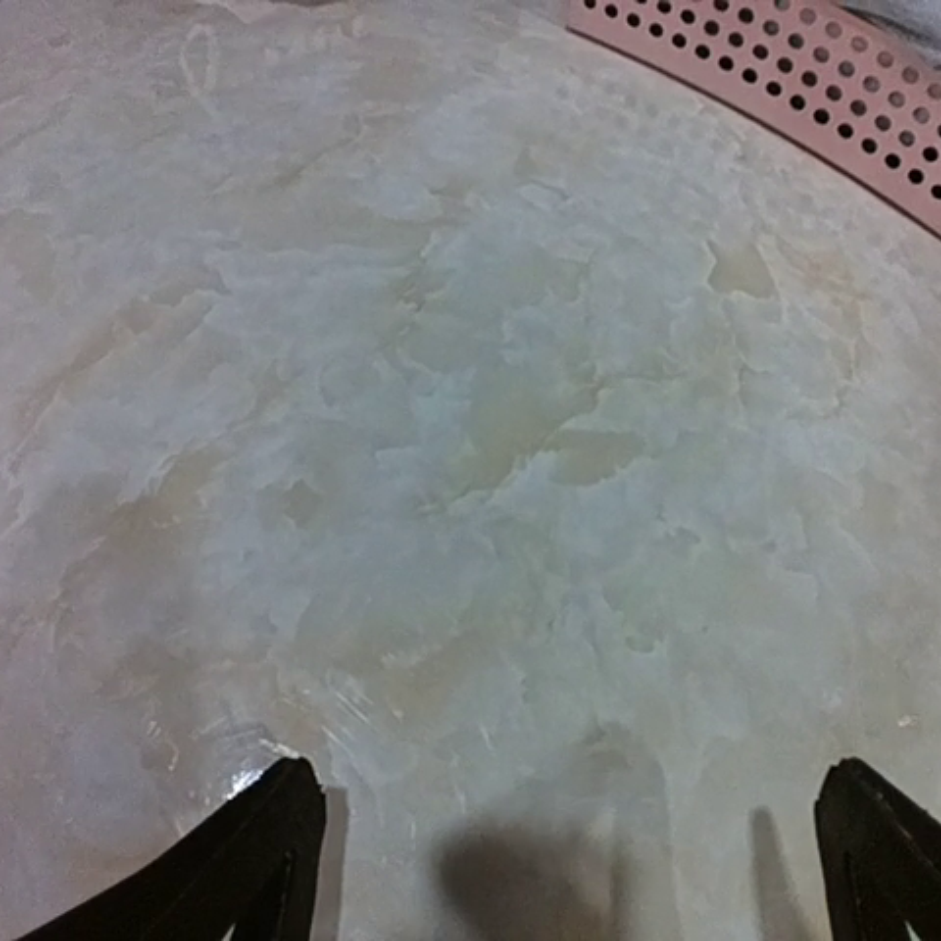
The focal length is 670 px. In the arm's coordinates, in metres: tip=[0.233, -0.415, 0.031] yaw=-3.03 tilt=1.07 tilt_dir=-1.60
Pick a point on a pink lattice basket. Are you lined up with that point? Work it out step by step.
Pink lattice basket: pixel (804, 67)
Spot straight below the gripper: (529, 820)
Offset right in the image ≈ 0.116 m
Offset up in the image ≈ 0.321 m
Image right, in the arm's axes = (cos(yaw), sin(yaw)) = (cos(-3.03), sin(-3.03)) = (-0.994, -0.111)
Image up, in the arm's axes = (-sin(yaw), cos(yaw)) = (0.111, -0.994)
Move = offset right · image right + offset up · image up = 0.116 · (-0.994, -0.111) + 0.321 · (0.111, -0.994) = (-0.080, -0.332) m
Goal = tip + move = (0.233, -0.415) + (-0.080, -0.332) = (0.153, -0.747) m
Length of the move = √((-0.080)² + (-0.332)²) = 0.342 m
Lined up (within 0.02 m)? 0.342 ≥ 0.02, so no
